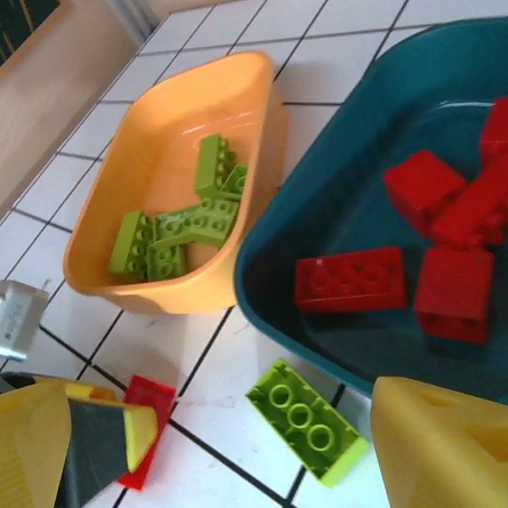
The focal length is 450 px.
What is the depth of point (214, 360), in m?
0.32
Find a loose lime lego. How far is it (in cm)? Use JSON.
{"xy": [309, 420], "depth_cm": 24.1}
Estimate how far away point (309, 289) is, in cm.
28.5
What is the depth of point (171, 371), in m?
0.33
